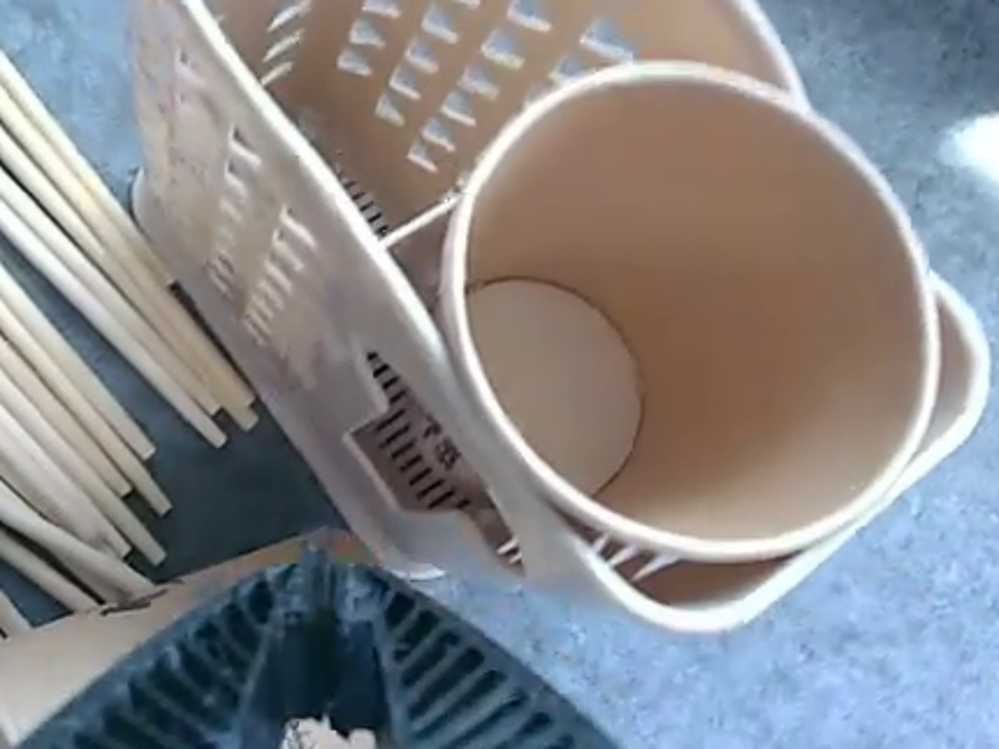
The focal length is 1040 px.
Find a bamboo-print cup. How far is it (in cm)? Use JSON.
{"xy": [782, 383], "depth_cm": 17.8}
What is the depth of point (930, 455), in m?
0.15
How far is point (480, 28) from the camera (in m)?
0.22
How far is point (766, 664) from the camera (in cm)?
31.0
